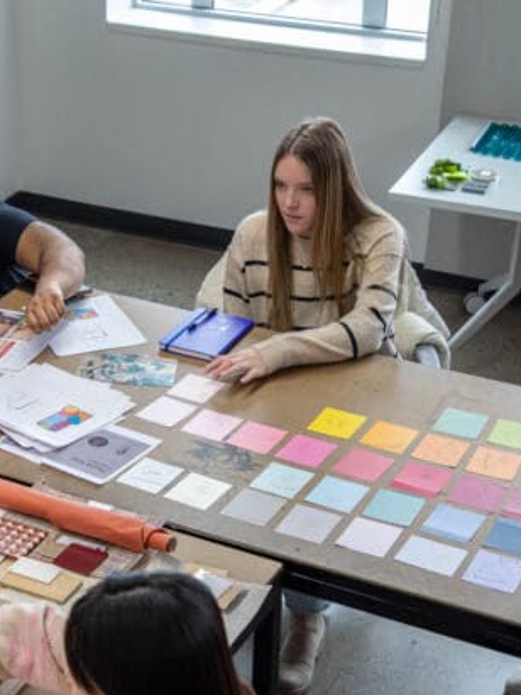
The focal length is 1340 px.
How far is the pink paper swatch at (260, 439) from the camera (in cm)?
263.1
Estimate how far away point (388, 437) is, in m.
2.635
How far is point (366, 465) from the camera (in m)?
2.539
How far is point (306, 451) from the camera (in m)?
2.584
